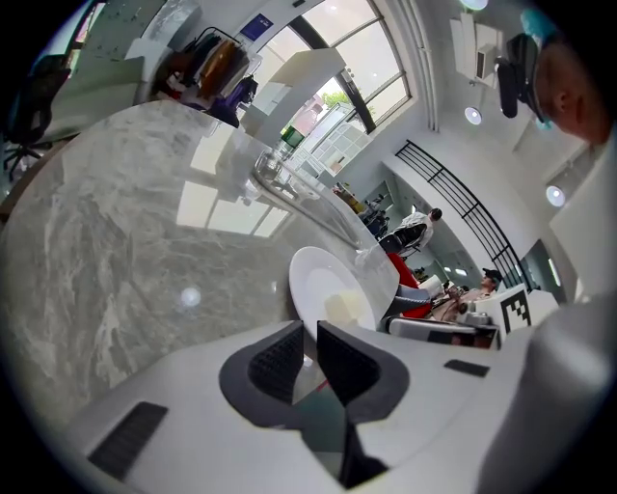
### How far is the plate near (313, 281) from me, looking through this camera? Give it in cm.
14.7

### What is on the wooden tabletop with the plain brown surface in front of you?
The tabletop isn't plain brown wood; it's grey with a marbled pattern, and there's a white plate on it.

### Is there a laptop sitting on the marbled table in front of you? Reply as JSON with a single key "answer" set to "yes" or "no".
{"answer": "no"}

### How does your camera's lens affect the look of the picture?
Fisheye distortion with dark corners

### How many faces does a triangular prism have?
Five

